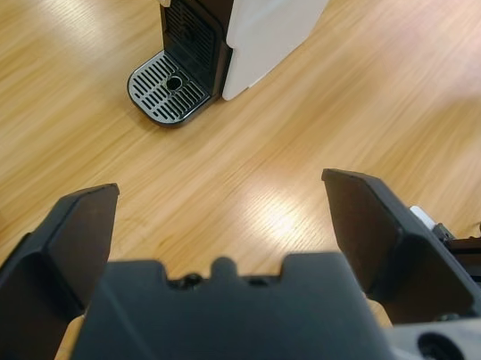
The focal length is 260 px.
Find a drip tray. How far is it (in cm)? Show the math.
Location: (161, 88)
Opposite edges: (141, 67), (189, 115)
Span in the image = sqrt((189 - 141)^2 + (115 - 67)^2) = 68 px
Actual span: about 8.3 cm
Distance from the camera = focal length * actual span / span in the image = 260 * 8.3 / 68 = 31.7 cm
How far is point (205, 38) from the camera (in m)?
0.251
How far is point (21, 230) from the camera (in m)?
0.284
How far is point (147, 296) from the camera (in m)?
0.051
